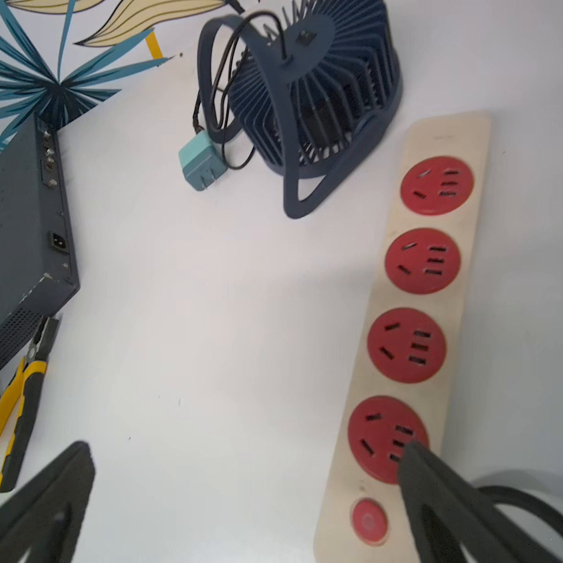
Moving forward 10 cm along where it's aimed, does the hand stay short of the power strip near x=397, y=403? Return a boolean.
False
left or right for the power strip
Easy: right.
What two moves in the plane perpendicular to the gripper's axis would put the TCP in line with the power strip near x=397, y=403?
It's 7.7 cm to the right and 3.8 cm down in the gripper's frame.
